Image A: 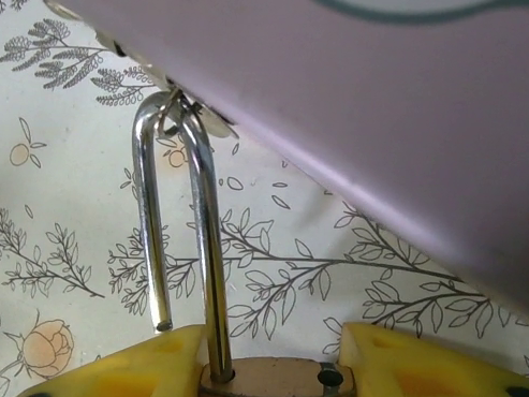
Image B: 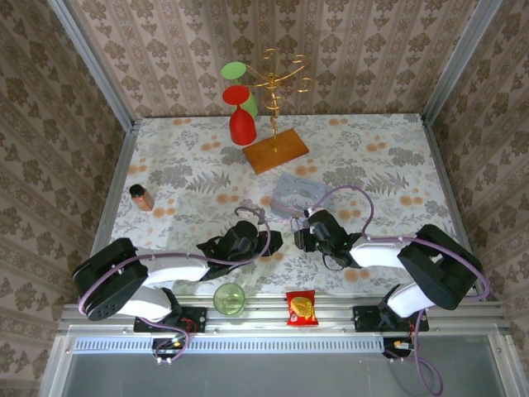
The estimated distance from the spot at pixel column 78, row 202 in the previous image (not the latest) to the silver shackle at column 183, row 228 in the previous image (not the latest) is 4 cm.
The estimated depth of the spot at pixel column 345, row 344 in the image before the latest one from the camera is 9 cm.
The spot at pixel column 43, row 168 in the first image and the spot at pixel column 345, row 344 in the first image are 11 cm apart.
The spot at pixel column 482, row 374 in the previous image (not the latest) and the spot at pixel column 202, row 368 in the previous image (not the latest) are 5 cm apart.
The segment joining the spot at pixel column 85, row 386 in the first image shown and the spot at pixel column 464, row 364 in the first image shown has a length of 6 cm.
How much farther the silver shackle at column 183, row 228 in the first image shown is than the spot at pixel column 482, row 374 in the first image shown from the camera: 5 cm.
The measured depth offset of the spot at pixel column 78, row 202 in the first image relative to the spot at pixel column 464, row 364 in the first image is 6 cm.
